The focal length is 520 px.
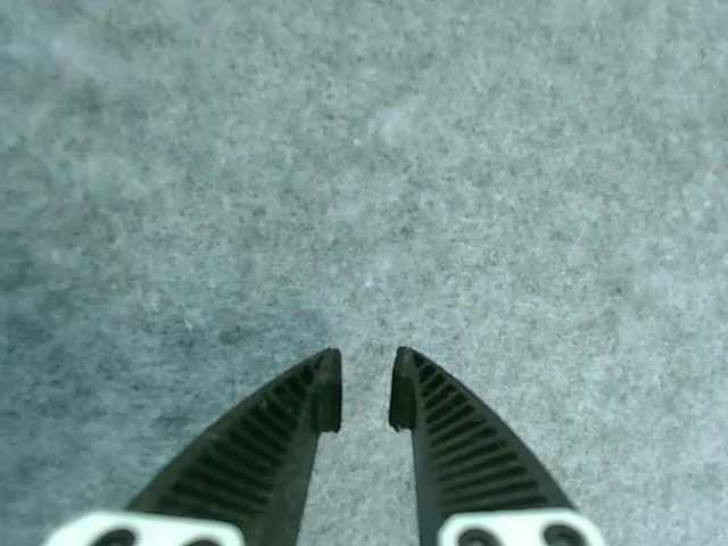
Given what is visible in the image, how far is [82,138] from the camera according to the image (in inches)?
5.69

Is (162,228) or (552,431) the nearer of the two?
(162,228)

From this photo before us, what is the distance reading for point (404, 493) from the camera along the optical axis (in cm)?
15.7

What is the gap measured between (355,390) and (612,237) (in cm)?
11.0

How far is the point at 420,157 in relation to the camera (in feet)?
0.56

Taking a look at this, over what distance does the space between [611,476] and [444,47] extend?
6.20 inches

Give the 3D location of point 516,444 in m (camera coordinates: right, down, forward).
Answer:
(0.028, 0.032, 0.093)

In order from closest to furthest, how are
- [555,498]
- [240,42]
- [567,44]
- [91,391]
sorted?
[555,498] → [91,391] → [240,42] → [567,44]

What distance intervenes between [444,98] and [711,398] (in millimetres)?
148

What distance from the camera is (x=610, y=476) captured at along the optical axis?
0.18 metres

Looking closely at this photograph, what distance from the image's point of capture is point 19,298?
0.14 m

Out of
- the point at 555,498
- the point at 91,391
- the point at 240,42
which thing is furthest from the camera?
the point at 240,42

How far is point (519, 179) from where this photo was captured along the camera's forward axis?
182 millimetres

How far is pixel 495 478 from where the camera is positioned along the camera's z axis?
3.40 inches

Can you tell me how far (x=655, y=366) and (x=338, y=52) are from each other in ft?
0.51

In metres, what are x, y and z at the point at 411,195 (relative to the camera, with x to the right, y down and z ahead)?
(0.016, -0.022, 0.169)

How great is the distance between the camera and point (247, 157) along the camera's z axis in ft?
0.51

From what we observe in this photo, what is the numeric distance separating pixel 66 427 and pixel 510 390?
0.430 ft

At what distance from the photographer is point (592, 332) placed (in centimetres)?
18.3

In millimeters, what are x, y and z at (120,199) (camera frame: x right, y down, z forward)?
(-68, -18, 145)

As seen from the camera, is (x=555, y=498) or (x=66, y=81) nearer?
(x=555, y=498)

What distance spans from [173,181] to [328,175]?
0.05m

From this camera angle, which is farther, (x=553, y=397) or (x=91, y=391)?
(x=553, y=397)
